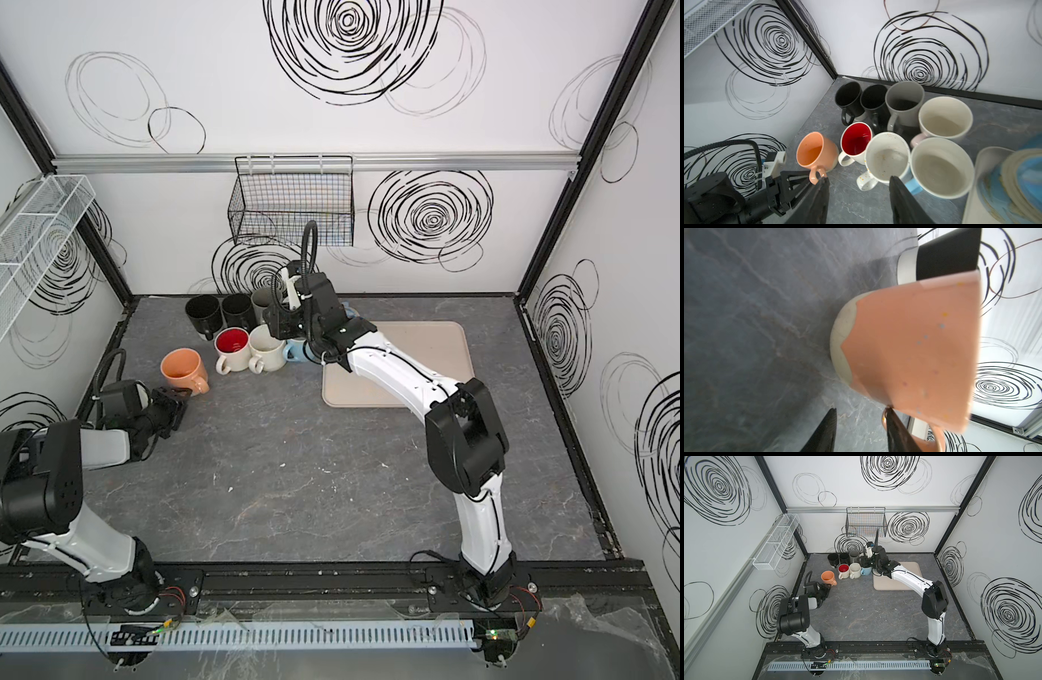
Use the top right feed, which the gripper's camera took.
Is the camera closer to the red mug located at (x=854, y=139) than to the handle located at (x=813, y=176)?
No.
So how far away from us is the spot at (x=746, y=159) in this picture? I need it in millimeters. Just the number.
480
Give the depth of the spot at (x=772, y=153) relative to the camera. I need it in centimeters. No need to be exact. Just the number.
36
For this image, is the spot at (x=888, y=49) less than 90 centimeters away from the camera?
Yes.
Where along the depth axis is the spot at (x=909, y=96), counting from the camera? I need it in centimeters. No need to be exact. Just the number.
30
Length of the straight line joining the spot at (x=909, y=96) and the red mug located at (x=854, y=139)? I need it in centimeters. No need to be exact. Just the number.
18
